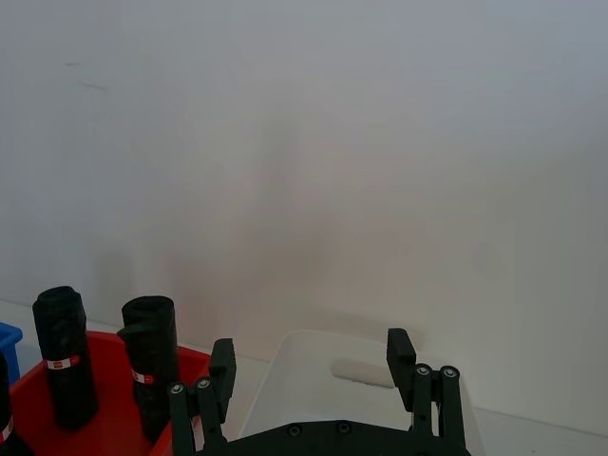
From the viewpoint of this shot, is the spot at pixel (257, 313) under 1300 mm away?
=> yes
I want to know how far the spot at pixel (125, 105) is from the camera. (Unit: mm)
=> about 455 mm
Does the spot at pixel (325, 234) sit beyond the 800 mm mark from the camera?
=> no
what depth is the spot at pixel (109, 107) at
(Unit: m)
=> about 0.46 m
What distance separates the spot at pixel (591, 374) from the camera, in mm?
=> about 439 mm
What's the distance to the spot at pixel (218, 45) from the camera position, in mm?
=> about 409 mm
